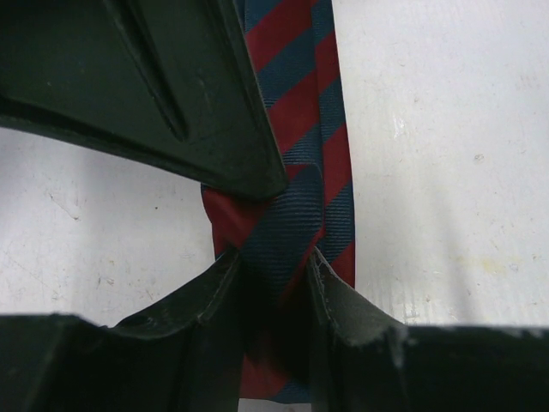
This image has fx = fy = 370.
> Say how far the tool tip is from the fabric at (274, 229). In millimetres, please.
31 mm
